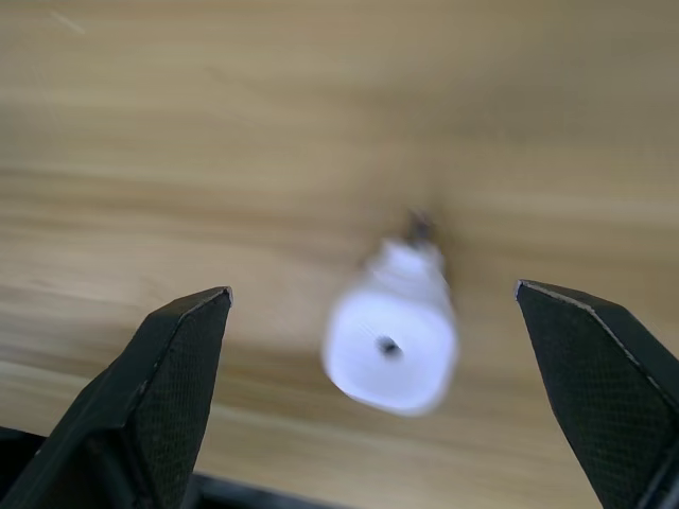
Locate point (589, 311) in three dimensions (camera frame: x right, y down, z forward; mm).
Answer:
(46, 11, 76)

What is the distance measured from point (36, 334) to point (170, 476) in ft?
0.787

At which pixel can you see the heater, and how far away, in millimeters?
(393, 338), 158 millimeters

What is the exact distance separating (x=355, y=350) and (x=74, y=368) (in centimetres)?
19.0

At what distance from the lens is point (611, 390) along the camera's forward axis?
6.8cm

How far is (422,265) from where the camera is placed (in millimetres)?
162

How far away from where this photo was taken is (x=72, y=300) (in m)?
0.235

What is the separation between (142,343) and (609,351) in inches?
3.11

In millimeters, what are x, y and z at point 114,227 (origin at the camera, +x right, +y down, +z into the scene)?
(-119, -14, 216)

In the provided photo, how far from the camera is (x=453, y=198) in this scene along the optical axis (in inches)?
6.92

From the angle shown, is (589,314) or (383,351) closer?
(589,314)

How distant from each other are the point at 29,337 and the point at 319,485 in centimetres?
19.7

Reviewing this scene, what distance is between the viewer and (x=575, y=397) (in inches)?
3.08

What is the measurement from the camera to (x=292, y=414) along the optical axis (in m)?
0.220

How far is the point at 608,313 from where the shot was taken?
0.074m

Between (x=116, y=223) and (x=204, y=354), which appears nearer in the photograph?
(x=204, y=354)

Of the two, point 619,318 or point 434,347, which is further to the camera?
point 434,347

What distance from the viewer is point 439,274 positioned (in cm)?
17.0
